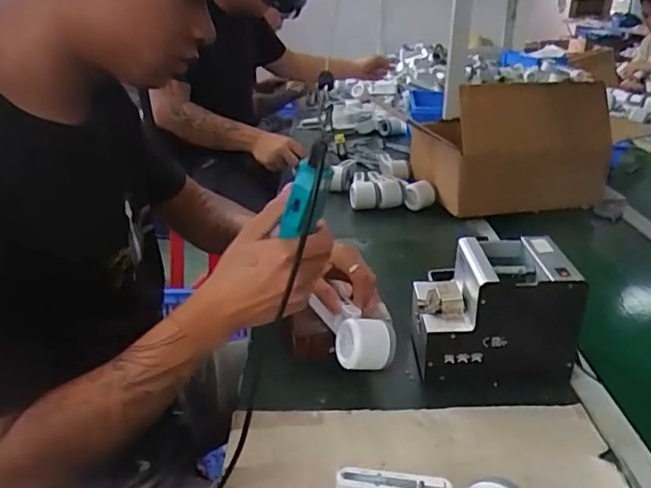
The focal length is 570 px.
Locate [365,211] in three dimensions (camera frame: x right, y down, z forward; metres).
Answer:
(0.084, -0.068, 1.197)

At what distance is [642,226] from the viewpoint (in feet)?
4.038

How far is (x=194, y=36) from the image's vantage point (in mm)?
593

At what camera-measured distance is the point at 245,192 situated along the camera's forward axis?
5.046ft

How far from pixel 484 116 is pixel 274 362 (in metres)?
0.672

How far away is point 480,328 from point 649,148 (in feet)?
4.945

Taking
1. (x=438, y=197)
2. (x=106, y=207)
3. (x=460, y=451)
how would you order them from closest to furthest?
(x=460, y=451)
(x=106, y=207)
(x=438, y=197)

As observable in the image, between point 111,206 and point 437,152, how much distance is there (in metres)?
0.801

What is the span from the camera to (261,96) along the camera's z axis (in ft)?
7.150

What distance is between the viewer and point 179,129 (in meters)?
1.378

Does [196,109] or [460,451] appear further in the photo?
[196,109]

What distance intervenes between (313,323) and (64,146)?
0.361m

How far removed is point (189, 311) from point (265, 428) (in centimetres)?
17.4

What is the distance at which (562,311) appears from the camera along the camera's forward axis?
0.641 metres

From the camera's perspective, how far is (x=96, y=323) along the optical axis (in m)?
0.696

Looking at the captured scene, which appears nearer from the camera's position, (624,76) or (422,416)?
(422,416)

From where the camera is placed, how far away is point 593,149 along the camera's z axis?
1.150m

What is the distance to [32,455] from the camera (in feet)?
1.603

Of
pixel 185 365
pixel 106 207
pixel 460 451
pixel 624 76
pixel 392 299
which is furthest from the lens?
pixel 624 76

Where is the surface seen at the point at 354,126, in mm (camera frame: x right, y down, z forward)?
(93, -381, 1849)

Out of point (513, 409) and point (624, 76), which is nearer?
point (513, 409)

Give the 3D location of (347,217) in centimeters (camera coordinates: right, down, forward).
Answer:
(4.6, -5.6, 119.0)

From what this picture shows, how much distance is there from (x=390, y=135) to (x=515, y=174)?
2.239 feet
